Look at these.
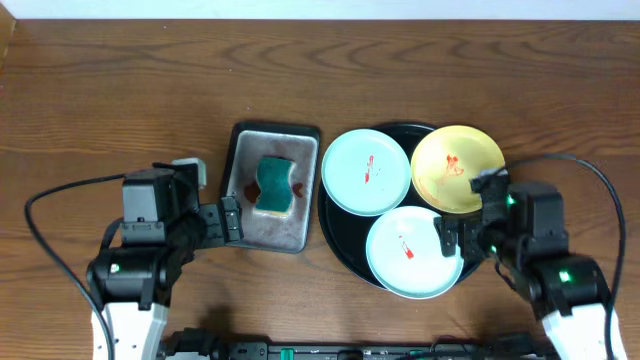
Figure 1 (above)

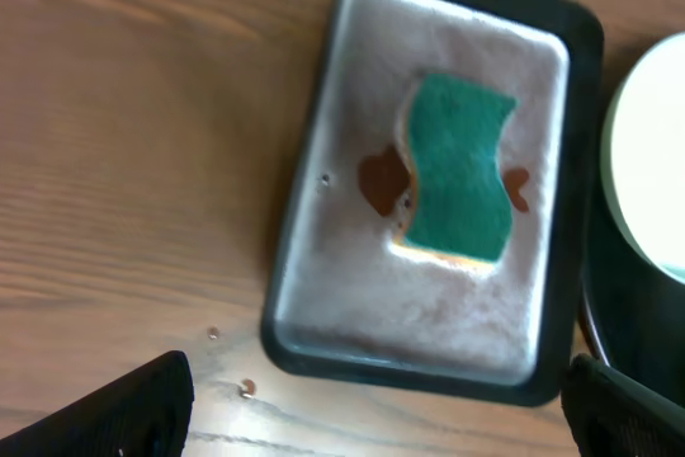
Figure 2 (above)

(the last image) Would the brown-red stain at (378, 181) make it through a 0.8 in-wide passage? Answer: no
